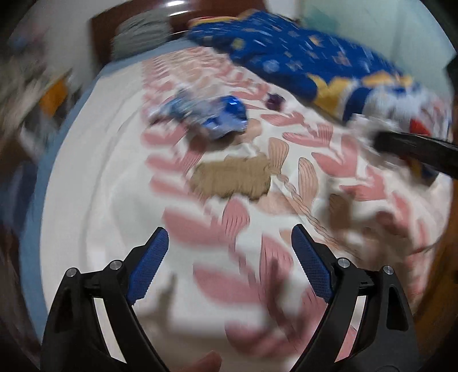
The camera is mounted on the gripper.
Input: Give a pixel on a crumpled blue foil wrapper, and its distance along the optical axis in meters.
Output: (x=217, y=117), 0.264m
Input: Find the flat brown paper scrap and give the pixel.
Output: (x=232, y=179)
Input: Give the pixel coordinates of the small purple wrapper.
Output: (x=275, y=100)
